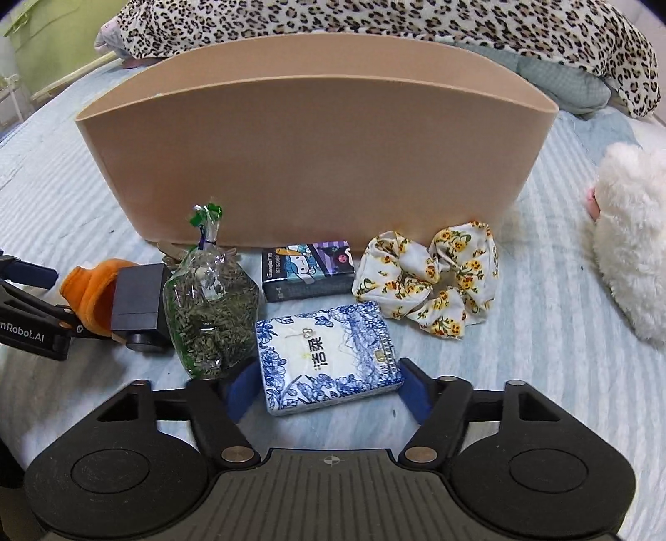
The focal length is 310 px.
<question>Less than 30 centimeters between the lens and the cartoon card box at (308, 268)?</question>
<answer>Yep</answer>
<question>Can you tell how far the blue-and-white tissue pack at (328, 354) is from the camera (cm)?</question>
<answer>14</answer>
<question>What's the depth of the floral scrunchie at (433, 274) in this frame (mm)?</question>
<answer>164</answer>
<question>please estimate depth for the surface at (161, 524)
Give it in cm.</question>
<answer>3</answer>
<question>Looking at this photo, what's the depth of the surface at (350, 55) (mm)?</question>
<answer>236</answer>
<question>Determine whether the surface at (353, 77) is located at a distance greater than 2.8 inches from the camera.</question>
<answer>Yep</answer>
